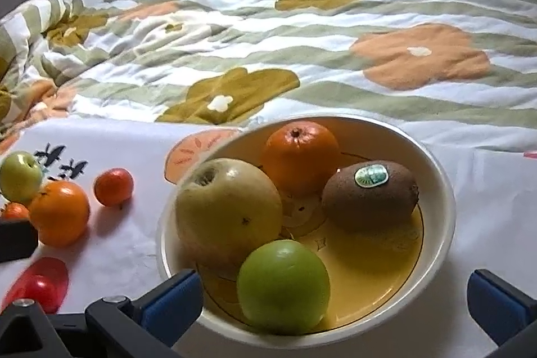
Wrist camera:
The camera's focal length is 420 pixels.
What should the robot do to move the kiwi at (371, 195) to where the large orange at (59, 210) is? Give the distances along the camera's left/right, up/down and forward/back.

0.254 m to the left, then 0.017 m down, then 0.033 m forward

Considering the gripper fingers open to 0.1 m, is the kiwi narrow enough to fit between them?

yes

